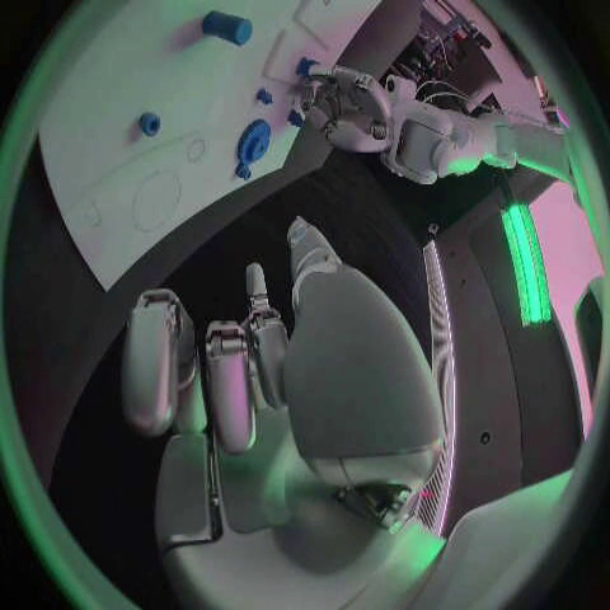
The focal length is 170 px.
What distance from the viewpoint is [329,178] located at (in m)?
1.337

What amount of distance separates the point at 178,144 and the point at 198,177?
0.059m

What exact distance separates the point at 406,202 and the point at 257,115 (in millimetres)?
2702

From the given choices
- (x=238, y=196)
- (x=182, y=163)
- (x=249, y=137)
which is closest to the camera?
(x=182, y=163)

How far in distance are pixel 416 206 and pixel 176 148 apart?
2.903 metres

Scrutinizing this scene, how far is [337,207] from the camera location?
123.0cm

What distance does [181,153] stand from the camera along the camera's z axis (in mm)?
123

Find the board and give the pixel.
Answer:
[115,178]

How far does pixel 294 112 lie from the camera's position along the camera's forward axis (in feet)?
0.736

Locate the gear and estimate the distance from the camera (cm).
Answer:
(254,139), 19.1 cm

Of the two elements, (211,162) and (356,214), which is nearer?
(211,162)

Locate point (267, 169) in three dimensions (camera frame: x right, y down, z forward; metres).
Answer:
(-0.070, -0.230, 0.318)

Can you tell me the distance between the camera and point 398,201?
2.104 meters

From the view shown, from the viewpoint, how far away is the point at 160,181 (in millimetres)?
122

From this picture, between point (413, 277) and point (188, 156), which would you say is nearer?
point (188, 156)

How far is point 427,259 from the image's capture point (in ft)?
6.621

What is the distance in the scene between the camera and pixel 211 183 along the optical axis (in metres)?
0.201

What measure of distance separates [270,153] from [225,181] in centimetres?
11.0

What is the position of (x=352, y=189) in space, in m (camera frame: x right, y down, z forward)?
(0.509, -0.896, 1.486)
